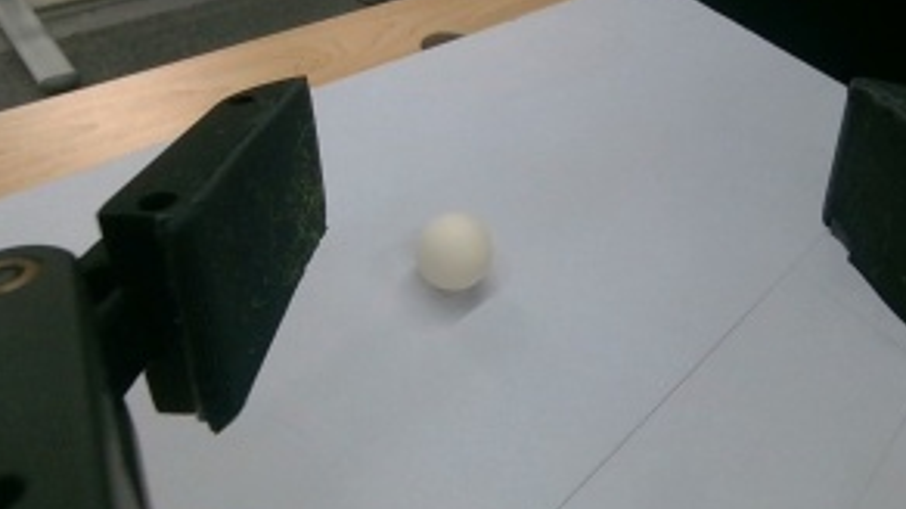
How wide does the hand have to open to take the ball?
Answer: Approximately 0.037 meters
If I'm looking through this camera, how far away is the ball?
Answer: Approximately 0.333 meters
